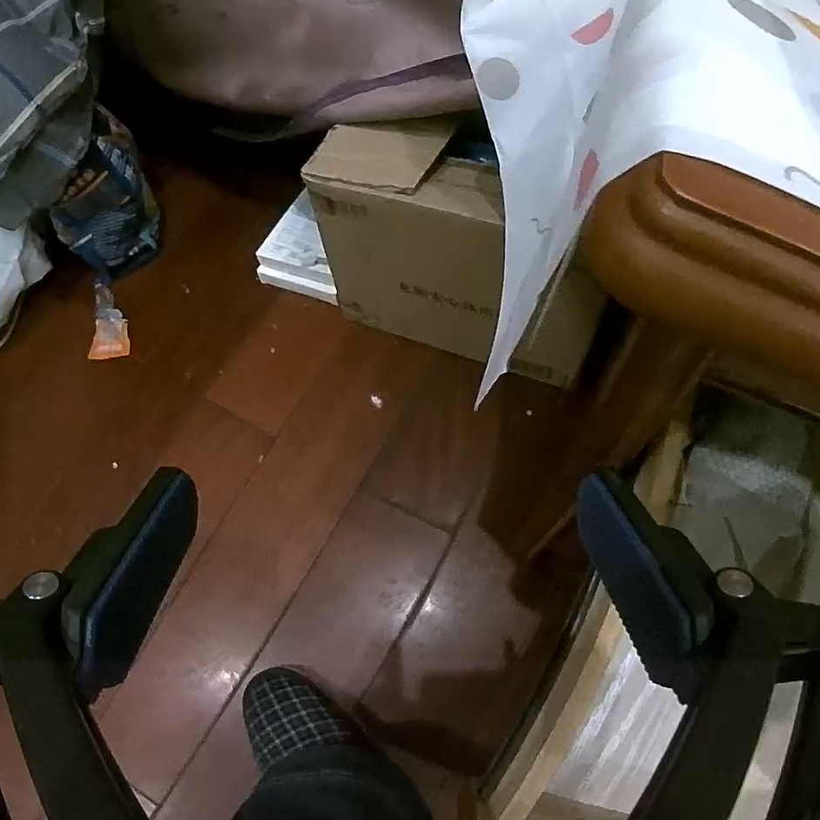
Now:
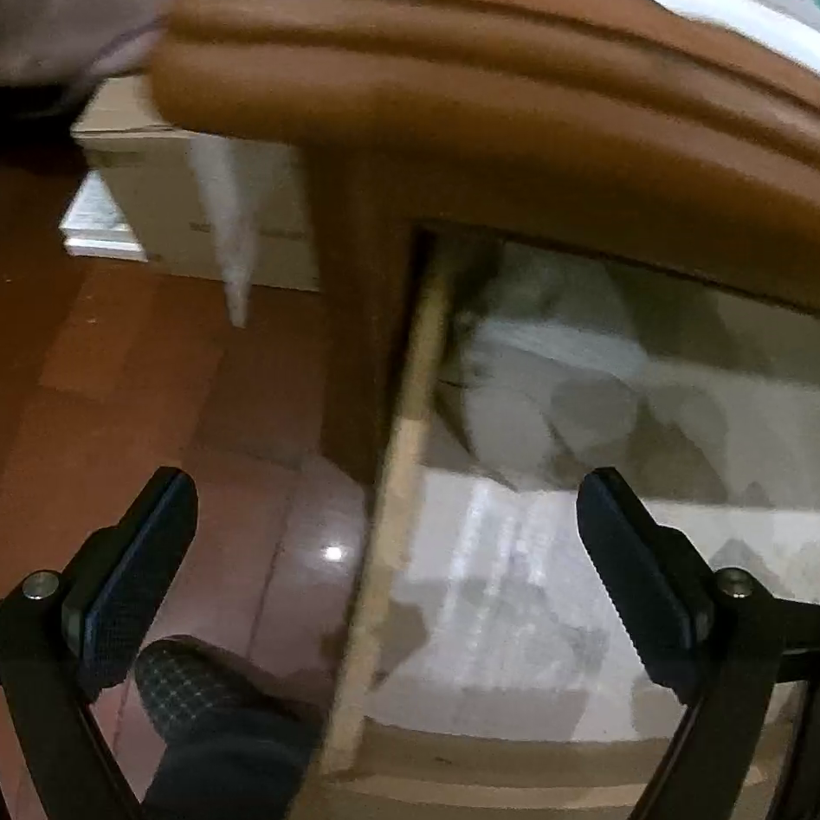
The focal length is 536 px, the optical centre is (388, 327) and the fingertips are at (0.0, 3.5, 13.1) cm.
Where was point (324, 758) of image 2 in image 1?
[506, 809]
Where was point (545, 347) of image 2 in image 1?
[748, 481]
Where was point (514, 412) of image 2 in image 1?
[711, 532]
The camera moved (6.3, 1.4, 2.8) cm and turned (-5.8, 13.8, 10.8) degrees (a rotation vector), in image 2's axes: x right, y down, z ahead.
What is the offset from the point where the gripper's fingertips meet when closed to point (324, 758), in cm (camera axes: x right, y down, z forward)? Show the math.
Same point in image 1: (506, 809)
Lens distortion: too large to triangulate
Depth ≈ 14.1 cm
Right of the camera ≈ -2.2 cm
Down from the camera ≈ 15.0 cm
From the fingertips = (right, down, depth) − fingertips = (-2.2, 15.0, 14.1) − (0.0, 3.5, 13.1) = (-2.2, 11.5, 1.0) cm
Between the fingers? no
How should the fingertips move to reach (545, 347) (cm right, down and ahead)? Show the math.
Same point in image 1: (748, 481)
Lens distortion: too large to triangulate
Depth ≈ 23.5 cm
Right of the camera ≈ 7.1 cm
Down from the camera ≈ 0.9 cm
From the fingertips = (right, down, depth) − fingertips = (7.1, 0.9, 23.5) − (0.0, 3.5, 13.1) = (7.1, -2.6, 10.4) cm
Between the fingers? no
